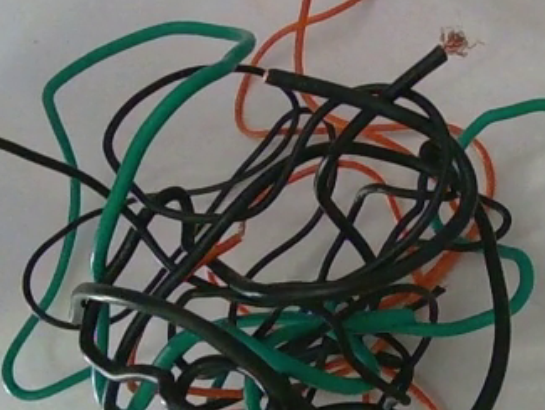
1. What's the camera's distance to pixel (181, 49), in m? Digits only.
0.207
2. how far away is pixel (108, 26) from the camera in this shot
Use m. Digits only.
0.226
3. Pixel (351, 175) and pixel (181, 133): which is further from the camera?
pixel (181, 133)
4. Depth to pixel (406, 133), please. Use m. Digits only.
0.163
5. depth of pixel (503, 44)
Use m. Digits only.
0.153
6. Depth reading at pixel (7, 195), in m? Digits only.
0.237
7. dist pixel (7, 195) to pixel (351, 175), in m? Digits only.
0.130
